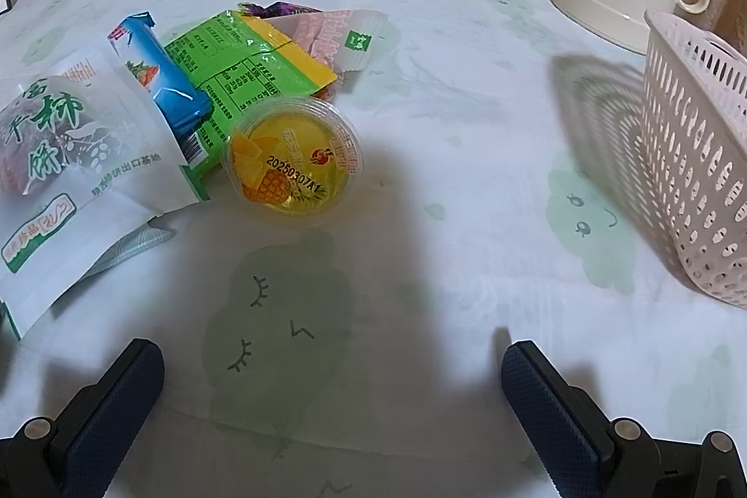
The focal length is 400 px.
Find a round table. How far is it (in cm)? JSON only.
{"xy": [460, 189], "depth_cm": 15.2}
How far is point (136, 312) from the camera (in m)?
0.119
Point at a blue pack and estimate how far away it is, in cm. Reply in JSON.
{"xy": [159, 79], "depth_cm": 13.3}
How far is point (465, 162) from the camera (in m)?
0.161
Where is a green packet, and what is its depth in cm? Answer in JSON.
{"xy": [240, 59], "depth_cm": 15.6}
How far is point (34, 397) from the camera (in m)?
0.098
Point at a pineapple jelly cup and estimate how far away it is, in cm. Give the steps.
Position in the image: (292, 163)
Opposite edges: (232, 130), (351, 176)
Size in pixels = √((351 - 232)² + (176 - 130)²) = 128 px
Actual size ≈ 4.2 cm
Depth = focal length · actual size / size in pixels = 400 · 4.2 / 128 = 13.1 cm
